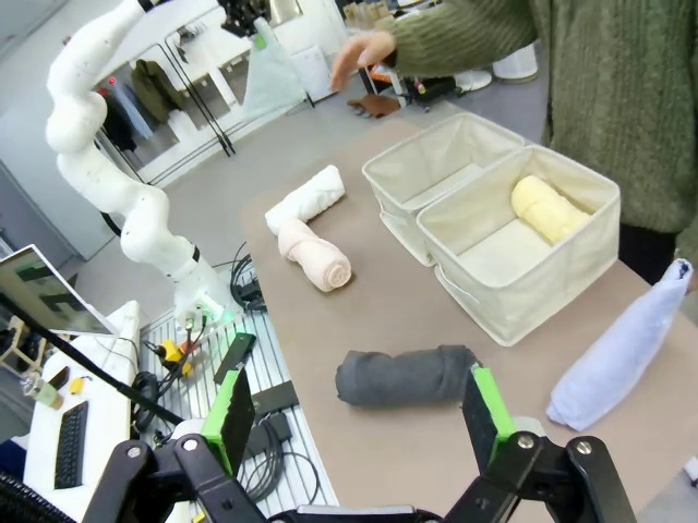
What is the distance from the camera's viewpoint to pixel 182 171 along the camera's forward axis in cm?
427.3

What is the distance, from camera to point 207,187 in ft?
12.253

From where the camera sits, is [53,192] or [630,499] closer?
[630,499]

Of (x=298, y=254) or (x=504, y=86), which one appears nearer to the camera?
(x=298, y=254)

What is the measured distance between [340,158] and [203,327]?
633 millimetres

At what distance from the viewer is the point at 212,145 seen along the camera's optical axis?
422.5 cm

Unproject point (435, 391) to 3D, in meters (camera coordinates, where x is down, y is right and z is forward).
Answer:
(0.163, 0.116, 0.509)

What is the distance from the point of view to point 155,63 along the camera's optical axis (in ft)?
11.076

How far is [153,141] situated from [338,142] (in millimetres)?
2289

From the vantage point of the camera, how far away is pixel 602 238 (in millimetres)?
515

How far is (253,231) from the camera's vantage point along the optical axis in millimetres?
1061

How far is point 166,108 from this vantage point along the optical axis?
370.5 centimetres

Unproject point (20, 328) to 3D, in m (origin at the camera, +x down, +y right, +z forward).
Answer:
(0.458, -2.611, 2.324)

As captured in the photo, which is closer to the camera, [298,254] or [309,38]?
[298,254]

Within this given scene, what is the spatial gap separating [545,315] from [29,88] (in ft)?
16.190

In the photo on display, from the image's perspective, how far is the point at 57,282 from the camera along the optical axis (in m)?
0.805

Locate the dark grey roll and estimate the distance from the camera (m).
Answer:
[406, 376], 0.521 m

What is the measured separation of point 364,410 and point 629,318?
40.5cm
